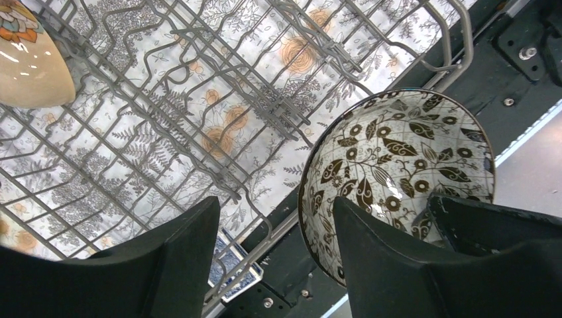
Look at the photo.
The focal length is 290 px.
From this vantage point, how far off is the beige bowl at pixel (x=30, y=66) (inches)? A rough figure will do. 11
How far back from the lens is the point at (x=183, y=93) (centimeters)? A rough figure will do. 35
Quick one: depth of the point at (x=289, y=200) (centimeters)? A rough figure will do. 38
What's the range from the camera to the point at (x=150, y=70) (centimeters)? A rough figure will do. 35
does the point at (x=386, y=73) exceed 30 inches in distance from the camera no
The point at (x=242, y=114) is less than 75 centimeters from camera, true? yes
